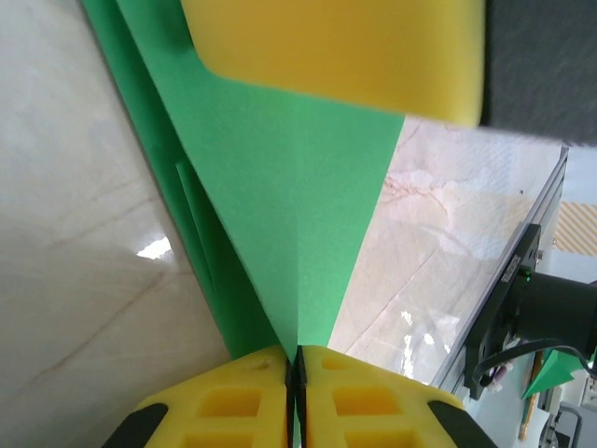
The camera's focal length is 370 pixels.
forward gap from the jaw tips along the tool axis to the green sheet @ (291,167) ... 0.015 m.
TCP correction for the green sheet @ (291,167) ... 0.001 m to the left, 0.047 m up.
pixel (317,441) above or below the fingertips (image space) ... Below.
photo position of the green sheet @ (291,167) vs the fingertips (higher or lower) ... Higher.
